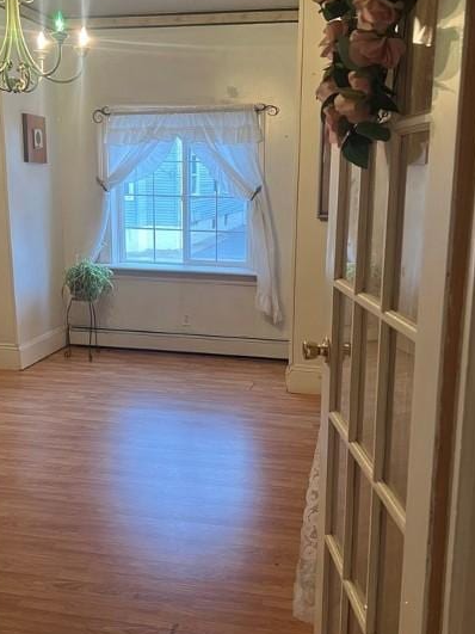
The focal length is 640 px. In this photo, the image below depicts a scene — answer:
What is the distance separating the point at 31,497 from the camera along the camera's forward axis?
9.72 feet

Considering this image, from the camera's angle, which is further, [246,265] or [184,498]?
[246,265]

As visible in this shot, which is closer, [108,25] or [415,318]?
[415,318]

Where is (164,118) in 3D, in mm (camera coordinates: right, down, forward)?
(-574, -1546, 5036)

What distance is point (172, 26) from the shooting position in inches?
190

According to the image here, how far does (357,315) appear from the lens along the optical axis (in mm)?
1376

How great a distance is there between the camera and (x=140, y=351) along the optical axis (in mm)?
5480

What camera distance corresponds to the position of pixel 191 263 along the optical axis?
537cm

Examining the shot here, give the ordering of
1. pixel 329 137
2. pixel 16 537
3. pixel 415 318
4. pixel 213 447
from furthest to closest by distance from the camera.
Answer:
pixel 213 447 → pixel 16 537 → pixel 329 137 → pixel 415 318

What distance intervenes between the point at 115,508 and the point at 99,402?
1.47 meters

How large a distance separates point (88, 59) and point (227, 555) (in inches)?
161

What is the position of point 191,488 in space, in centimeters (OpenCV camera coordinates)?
(-22, 82, 305)

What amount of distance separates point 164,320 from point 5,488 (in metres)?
2.55

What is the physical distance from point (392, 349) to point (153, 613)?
1.47m

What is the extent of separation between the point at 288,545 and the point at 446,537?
1.76 meters

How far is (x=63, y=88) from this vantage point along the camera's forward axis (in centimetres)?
517

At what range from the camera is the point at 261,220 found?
500cm

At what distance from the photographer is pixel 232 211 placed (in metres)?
5.21

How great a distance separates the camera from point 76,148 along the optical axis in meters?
5.26

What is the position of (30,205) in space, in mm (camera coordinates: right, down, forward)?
(-1580, -846, 4904)

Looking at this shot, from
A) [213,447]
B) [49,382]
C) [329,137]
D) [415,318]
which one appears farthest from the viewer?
[49,382]

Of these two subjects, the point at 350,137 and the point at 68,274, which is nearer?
the point at 350,137

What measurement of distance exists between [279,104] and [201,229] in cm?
118
